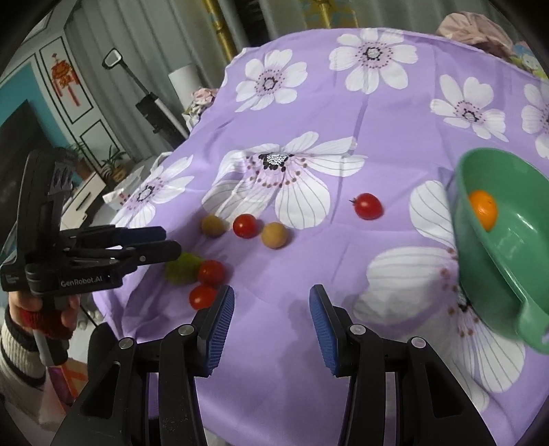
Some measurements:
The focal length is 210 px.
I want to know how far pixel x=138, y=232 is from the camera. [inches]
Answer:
I'd say 7.4 inches.
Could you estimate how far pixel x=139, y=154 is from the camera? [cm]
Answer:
Its depth is about 185.9 centimetres.
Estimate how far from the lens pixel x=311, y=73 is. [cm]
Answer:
Estimated at 46.0 centimetres.
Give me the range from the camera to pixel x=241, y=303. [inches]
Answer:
About 7.4 inches from the camera.
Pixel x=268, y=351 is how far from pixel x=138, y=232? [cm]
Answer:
Straight line: 17.1 centimetres.
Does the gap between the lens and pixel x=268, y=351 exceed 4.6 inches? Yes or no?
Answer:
Yes.
